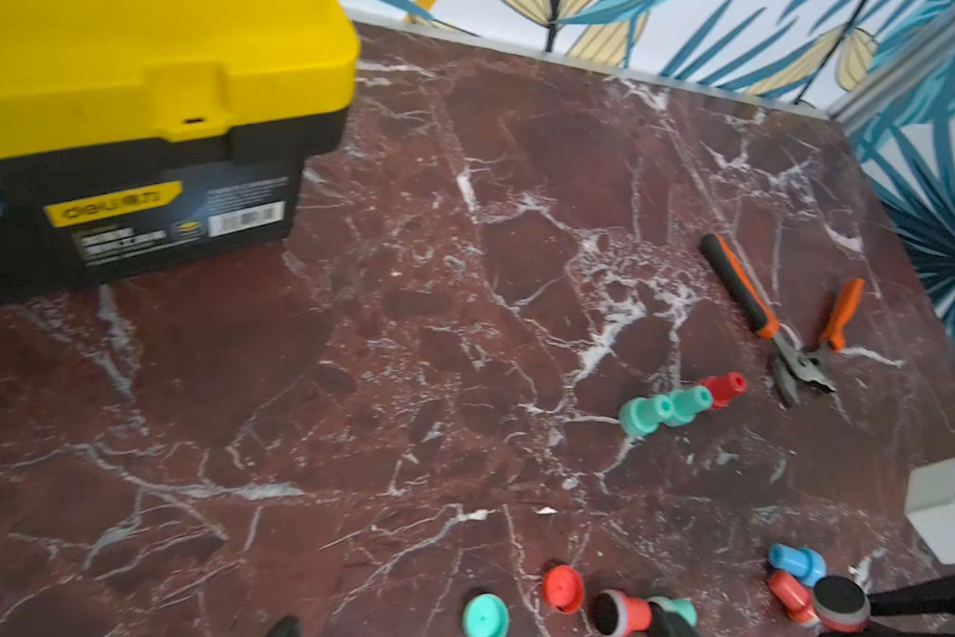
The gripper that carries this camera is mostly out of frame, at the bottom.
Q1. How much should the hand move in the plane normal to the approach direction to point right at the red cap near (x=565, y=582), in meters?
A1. Right: 0.057 m, down: 0.199 m

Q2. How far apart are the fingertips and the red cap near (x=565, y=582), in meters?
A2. Around 0.271 m

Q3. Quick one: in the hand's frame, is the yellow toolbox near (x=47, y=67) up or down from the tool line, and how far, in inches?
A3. Up: 3.4 in

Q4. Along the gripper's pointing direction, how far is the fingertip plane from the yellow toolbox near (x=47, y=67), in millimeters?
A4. Around 129 mm

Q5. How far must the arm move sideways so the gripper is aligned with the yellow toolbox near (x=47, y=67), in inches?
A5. Left: 5.6 in

